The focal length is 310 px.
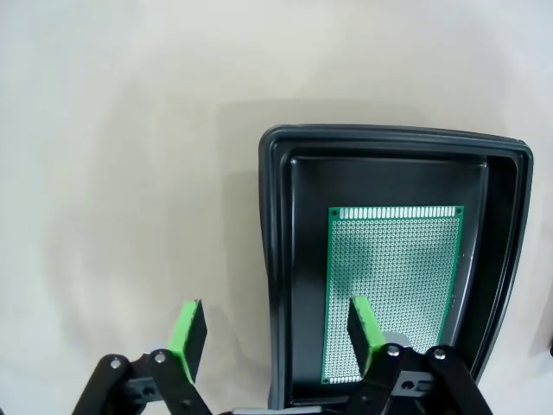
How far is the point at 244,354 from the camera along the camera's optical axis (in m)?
0.18

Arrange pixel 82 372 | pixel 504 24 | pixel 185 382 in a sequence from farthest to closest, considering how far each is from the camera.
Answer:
pixel 82 372 > pixel 504 24 > pixel 185 382

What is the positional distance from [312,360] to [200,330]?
0.09 meters

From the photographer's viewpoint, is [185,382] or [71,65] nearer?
[185,382]

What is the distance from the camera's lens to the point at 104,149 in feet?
0.50

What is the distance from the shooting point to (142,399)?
9.0 cm

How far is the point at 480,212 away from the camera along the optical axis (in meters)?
0.16

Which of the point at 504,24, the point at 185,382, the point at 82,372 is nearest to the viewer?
the point at 185,382

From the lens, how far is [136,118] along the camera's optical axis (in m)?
0.15

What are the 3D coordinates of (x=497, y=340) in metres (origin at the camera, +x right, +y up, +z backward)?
(0.170, -0.099, -0.183)

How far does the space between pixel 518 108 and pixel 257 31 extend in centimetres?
16.2

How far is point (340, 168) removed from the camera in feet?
0.50

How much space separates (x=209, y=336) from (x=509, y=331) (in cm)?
22.3

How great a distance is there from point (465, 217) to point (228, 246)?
0.446 ft

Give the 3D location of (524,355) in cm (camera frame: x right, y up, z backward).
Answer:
(21.7, -12.6, -18.9)

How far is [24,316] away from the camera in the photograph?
18.0 cm

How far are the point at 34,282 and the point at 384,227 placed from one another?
23.7 cm

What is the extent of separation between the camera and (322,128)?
0.12m

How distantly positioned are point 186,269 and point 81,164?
0.09 metres

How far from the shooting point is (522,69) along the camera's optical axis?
13.9 cm

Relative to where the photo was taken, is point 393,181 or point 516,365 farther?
point 516,365

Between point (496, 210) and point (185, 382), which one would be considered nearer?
point (185, 382)

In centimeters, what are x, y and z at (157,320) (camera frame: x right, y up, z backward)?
(-7.4, -6.7, -17.6)
